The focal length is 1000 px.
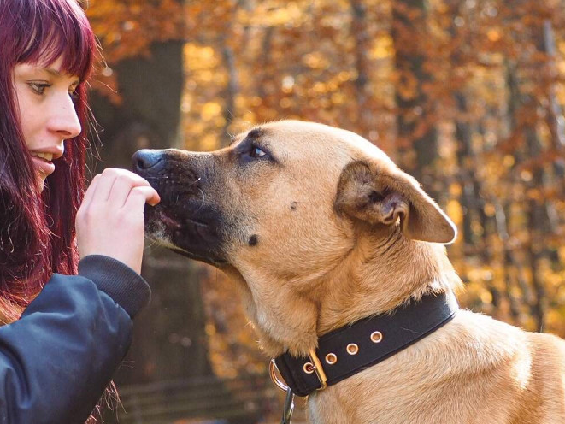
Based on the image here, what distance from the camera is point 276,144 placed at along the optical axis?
128 inches

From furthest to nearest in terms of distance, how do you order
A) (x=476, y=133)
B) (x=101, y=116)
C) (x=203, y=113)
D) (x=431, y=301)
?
1. (x=476, y=133)
2. (x=203, y=113)
3. (x=101, y=116)
4. (x=431, y=301)

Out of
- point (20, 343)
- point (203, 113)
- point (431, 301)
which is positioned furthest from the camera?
point (203, 113)

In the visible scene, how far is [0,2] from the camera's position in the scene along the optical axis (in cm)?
250

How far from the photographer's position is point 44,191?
3041mm

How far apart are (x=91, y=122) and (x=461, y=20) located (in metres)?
8.97

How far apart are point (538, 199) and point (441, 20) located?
219 centimetres

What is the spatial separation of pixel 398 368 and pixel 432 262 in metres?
0.35

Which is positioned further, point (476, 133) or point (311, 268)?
point (476, 133)

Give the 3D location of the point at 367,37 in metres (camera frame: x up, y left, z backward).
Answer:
(1.89, -0.92, -11.02)

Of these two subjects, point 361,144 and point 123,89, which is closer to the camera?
point 361,144

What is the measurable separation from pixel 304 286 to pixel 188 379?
735cm

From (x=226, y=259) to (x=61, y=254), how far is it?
514mm

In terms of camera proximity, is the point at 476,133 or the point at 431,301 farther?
the point at 476,133

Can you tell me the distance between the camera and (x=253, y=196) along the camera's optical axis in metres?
3.17

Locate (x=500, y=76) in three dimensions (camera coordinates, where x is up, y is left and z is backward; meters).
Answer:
(2.99, -4.81, -22.68)

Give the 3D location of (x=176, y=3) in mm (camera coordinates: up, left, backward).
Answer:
(1688, 863, -8179)

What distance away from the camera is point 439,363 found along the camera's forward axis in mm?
2914

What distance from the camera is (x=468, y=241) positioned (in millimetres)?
15407

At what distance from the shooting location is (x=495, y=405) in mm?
2883

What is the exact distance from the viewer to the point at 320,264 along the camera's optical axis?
120 inches

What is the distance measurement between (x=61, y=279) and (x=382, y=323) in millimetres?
1144

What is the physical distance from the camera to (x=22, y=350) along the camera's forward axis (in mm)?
1959
